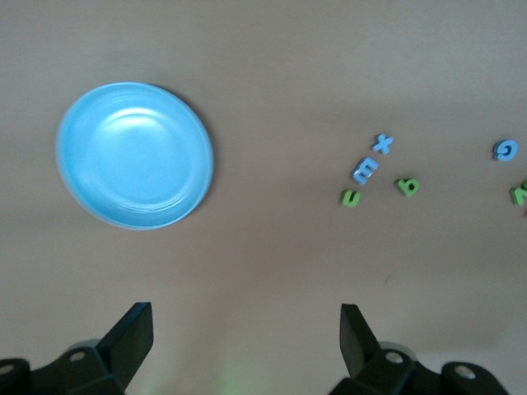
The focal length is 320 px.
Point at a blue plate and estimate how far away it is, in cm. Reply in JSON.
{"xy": [136, 162], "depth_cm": 44.5}
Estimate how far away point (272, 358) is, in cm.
58.5
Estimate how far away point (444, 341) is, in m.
0.60
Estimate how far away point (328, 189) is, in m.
0.48
